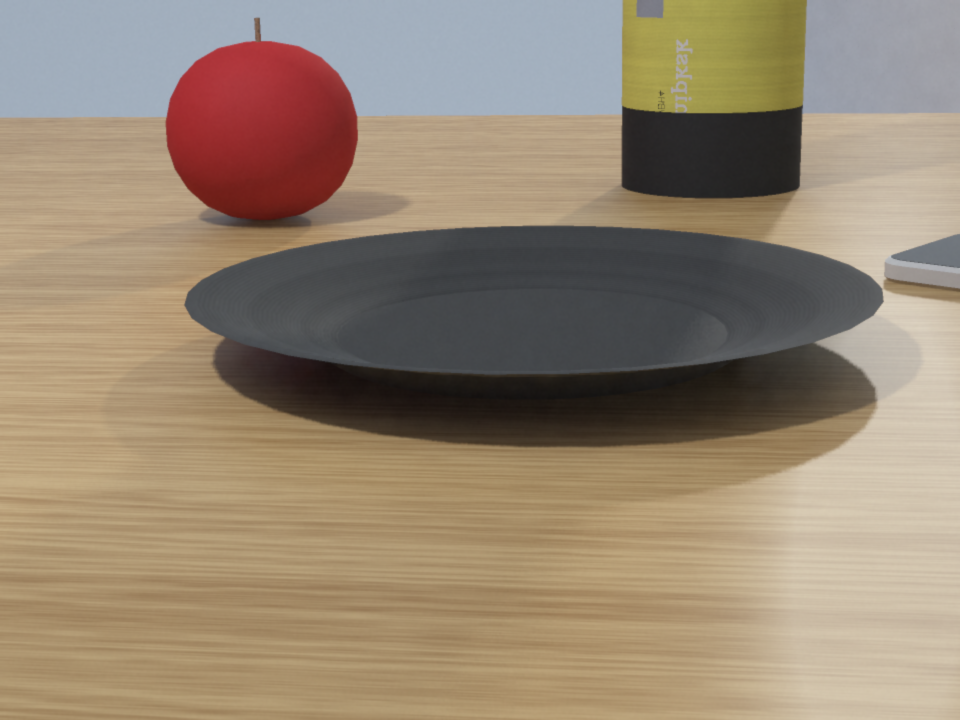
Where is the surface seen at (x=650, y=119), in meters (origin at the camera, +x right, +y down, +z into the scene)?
(0.081, -0.114, 0.728)

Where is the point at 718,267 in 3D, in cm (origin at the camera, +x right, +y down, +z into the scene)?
(7.8, -3.0, 50.5)

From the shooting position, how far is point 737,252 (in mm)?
511

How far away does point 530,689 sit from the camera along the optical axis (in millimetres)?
244

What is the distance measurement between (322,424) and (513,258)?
0.164 m

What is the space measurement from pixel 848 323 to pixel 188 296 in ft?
0.614

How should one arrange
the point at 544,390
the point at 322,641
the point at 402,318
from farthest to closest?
the point at 402,318
the point at 544,390
the point at 322,641

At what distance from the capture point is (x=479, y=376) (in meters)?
0.378

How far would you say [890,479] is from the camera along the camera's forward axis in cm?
33.7

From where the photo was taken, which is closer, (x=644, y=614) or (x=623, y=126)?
(x=644, y=614)

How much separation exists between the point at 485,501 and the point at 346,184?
481 millimetres

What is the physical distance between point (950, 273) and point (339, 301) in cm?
20.6

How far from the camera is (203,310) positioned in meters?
0.431

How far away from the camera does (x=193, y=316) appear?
42.2cm

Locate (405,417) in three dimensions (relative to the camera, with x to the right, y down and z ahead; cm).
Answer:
(-1.9, 1.5, 38.8)

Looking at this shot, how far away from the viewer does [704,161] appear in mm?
719

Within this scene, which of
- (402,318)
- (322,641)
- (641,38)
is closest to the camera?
(322,641)

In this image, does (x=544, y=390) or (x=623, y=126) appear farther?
(x=623, y=126)

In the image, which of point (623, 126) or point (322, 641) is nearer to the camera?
point (322, 641)

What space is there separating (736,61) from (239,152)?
0.234 m

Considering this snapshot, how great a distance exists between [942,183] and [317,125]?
0.317 metres

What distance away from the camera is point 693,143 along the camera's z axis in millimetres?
719

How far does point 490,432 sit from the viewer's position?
37.5 centimetres
